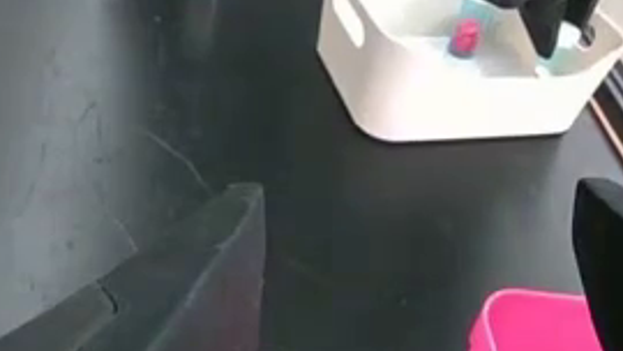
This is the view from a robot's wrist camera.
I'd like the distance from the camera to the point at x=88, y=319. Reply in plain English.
Estimated at 7.0 centimeters.

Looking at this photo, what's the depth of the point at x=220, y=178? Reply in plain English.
44.4 centimeters or so.

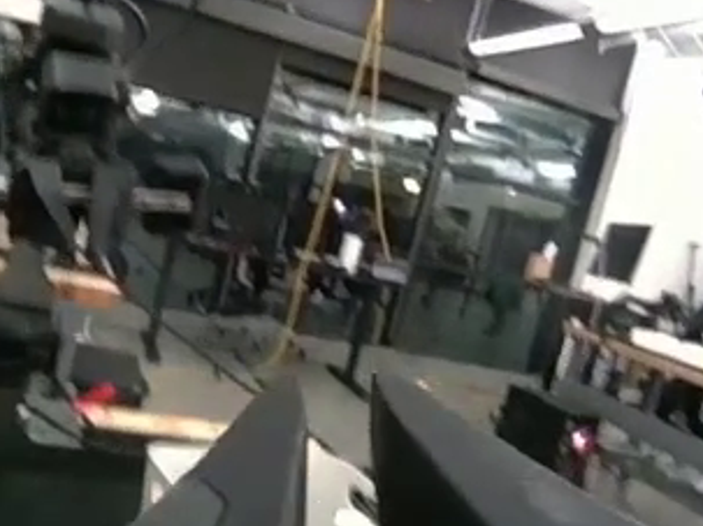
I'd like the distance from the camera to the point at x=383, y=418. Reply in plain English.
Estimated at 9.3 centimeters.

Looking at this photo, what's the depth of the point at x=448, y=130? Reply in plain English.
517.8 centimeters or so.

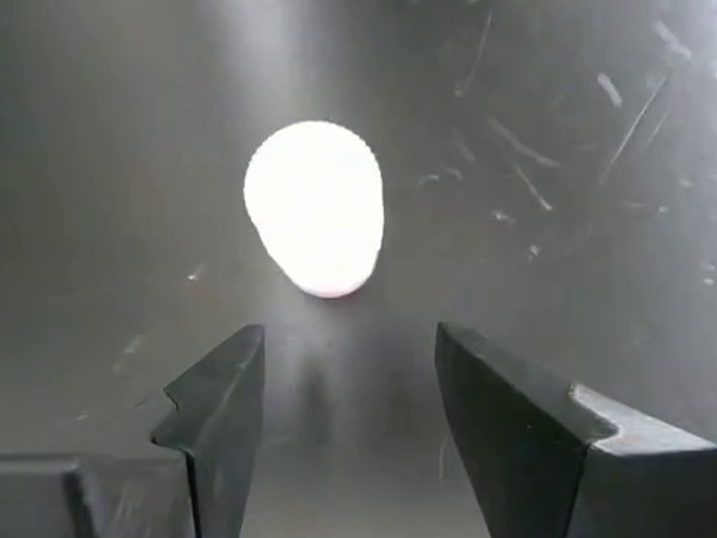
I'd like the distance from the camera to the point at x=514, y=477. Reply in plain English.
Estimated at 7.7 centimeters.

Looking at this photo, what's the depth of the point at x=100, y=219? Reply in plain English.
18.5 centimeters or so.

